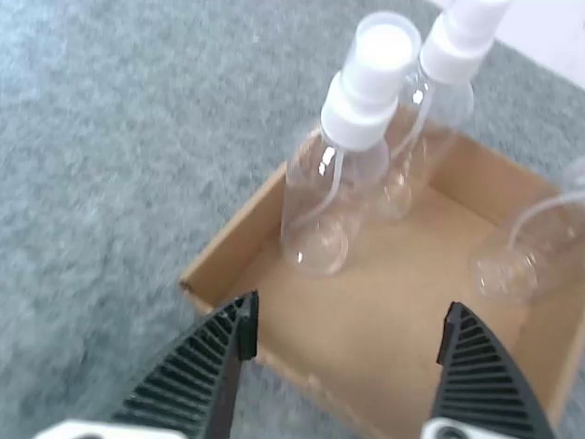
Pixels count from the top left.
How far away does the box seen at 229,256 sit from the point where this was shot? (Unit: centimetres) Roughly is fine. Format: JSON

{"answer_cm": 21}

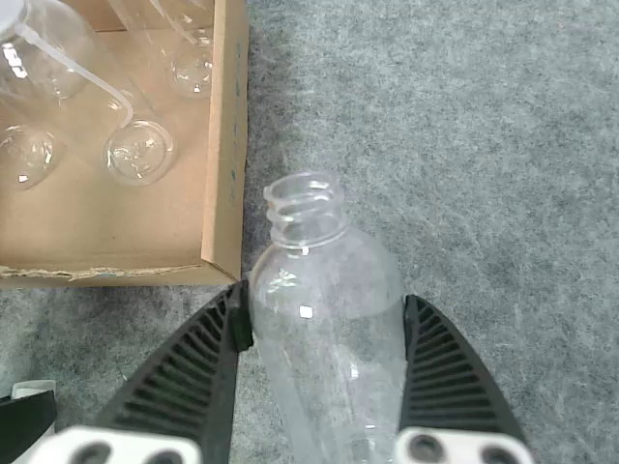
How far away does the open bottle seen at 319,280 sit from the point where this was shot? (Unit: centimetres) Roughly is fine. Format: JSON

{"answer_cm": 13}

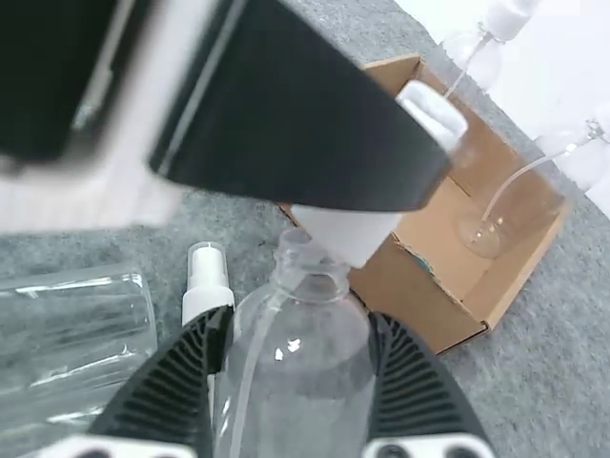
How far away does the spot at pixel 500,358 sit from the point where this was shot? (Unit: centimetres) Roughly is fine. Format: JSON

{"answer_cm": 27}

